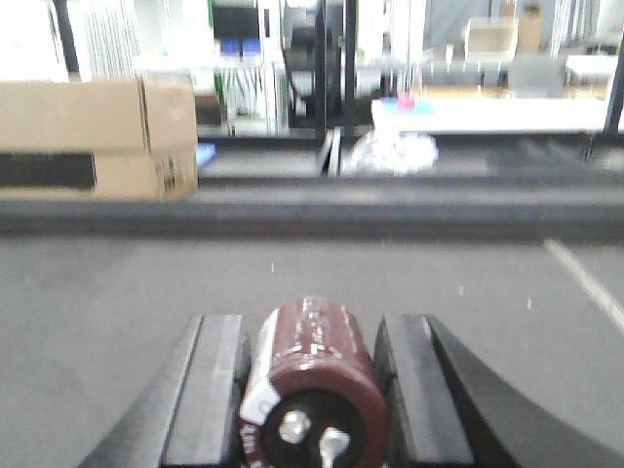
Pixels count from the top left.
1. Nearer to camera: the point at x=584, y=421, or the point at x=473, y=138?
The point at x=584, y=421.
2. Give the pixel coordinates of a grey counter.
x=117, y=292
